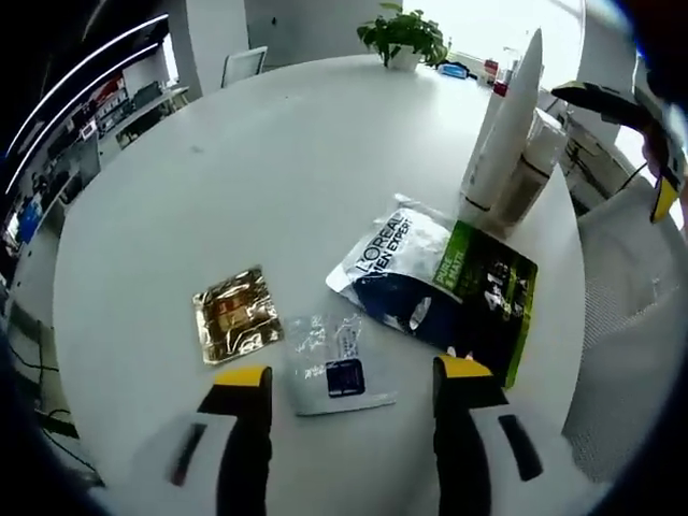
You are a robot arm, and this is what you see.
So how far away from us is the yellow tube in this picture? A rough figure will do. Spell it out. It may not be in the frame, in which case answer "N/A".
N/A
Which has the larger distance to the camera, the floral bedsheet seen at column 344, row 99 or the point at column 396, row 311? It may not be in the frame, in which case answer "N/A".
N/A
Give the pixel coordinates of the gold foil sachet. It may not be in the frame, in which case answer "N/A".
column 233, row 314
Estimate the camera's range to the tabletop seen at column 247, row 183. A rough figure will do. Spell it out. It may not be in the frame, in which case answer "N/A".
two hundred twenty-six millimetres
